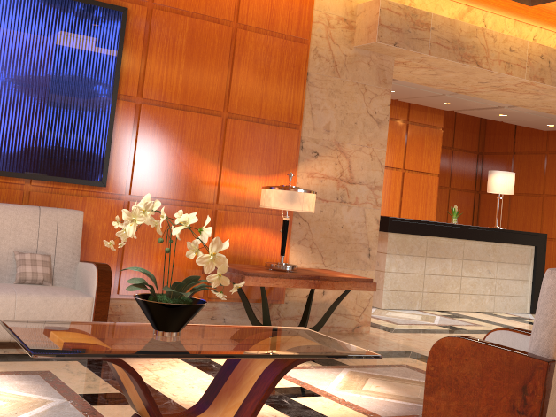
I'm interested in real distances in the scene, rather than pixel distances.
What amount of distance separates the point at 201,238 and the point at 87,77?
304cm

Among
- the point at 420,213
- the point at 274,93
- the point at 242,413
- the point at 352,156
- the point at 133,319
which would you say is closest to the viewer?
the point at 242,413

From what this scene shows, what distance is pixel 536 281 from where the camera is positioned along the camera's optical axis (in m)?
11.2

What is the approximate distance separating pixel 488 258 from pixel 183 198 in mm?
5637

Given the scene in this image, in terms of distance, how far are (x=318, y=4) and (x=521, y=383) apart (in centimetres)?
467

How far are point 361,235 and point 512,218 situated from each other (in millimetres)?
8495

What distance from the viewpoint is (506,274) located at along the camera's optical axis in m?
11.0

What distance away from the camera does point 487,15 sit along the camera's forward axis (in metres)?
8.44

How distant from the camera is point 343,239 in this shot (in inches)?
298

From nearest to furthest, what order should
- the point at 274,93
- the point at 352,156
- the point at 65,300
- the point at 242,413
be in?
the point at 242,413
the point at 65,300
the point at 274,93
the point at 352,156

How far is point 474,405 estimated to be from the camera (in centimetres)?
363

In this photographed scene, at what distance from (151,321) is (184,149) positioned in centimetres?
325

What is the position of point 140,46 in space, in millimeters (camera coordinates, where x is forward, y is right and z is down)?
(6331, -1128, -1325)

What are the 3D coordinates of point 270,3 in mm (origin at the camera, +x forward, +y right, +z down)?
(6950, -68, -1844)

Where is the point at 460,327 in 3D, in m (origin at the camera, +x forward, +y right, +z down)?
(8.97, 2.05, 1.32)

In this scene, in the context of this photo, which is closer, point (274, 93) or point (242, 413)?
point (242, 413)

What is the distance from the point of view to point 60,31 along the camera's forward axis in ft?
19.5

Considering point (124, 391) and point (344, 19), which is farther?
point (344, 19)

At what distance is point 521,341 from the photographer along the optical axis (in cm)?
413

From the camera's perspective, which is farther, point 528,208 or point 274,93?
point 528,208

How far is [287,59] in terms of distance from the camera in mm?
7074

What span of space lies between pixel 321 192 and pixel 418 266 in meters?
3.23

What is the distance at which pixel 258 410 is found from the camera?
3.47 m
